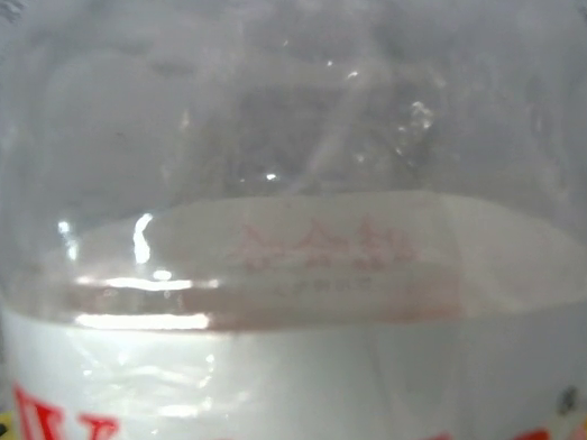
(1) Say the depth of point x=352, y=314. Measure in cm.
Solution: 13.6 centimeters
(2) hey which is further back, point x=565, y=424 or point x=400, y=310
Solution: point x=400, y=310
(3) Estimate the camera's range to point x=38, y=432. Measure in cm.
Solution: 6.6 centimeters
